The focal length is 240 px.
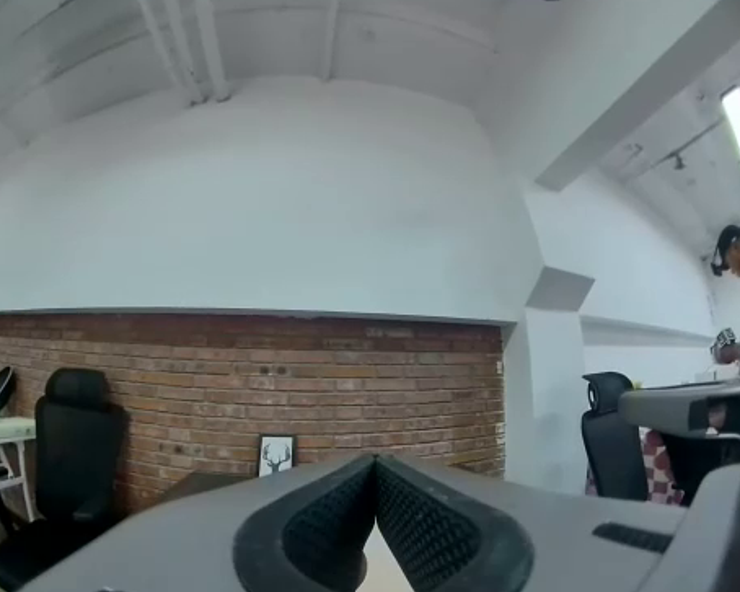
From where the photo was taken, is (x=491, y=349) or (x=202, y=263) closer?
(x=202, y=263)

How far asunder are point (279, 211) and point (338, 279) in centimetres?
40.5

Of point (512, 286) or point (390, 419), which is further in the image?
point (512, 286)

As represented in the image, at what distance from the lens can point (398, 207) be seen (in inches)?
44.00

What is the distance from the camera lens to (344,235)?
40.12 inches

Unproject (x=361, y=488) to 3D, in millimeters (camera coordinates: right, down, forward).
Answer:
(-4, 78, 81)

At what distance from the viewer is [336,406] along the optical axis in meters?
0.914

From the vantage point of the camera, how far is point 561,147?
928 millimetres

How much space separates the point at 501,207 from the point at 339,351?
1.096m

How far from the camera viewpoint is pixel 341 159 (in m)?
1.168

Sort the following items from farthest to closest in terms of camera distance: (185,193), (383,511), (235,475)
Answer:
(185,193), (235,475), (383,511)

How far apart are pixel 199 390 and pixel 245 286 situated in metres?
0.476

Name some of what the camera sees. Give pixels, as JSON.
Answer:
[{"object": "folder", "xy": [388, 576]}]

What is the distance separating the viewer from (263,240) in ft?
3.126

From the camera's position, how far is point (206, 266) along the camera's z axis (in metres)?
0.878

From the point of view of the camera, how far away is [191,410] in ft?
2.621

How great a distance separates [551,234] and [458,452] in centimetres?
108.9

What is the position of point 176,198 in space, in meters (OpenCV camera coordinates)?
(-0.884, -0.488, 0.957)
